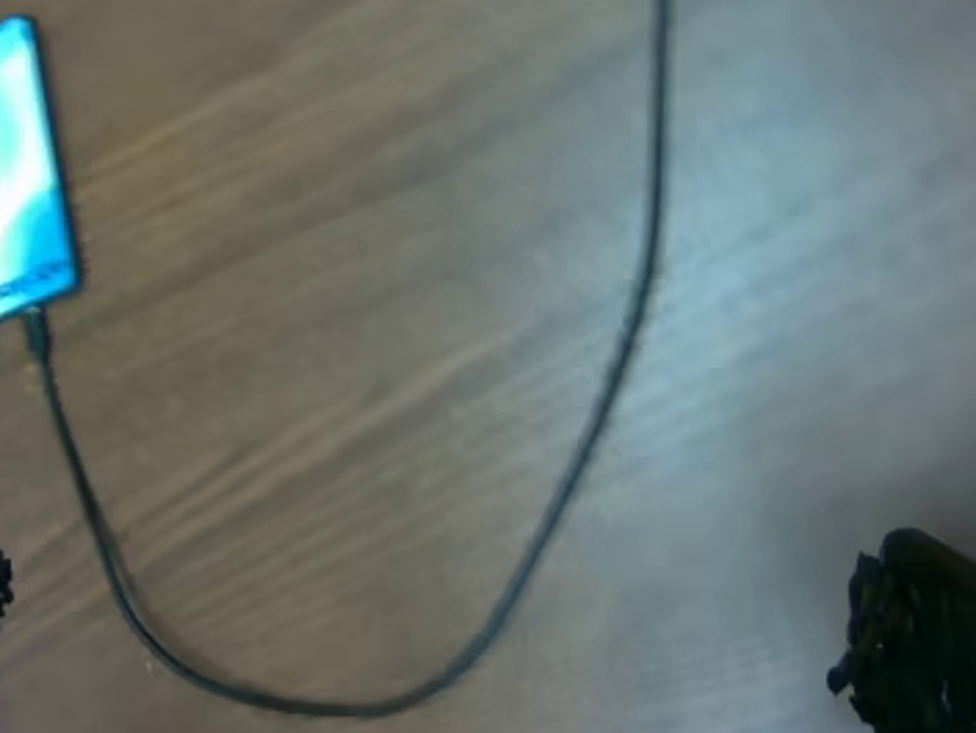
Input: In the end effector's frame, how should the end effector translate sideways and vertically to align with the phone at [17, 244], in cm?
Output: It's 22.5 cm left and 12.7 cm down in the gripper's frame.
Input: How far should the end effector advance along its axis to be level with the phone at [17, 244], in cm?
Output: Estimated 35.7 cm.
